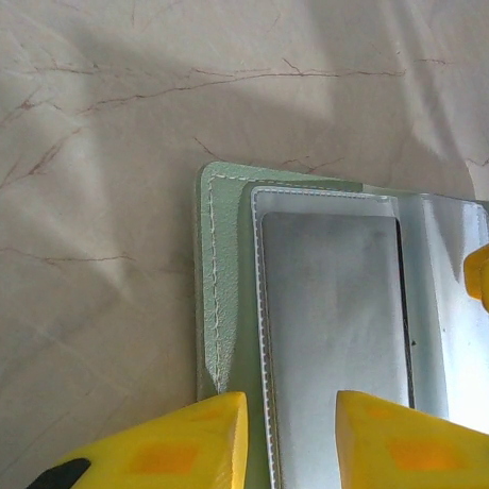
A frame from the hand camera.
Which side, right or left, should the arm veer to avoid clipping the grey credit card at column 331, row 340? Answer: left
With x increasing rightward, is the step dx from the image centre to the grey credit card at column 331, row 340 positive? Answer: yes
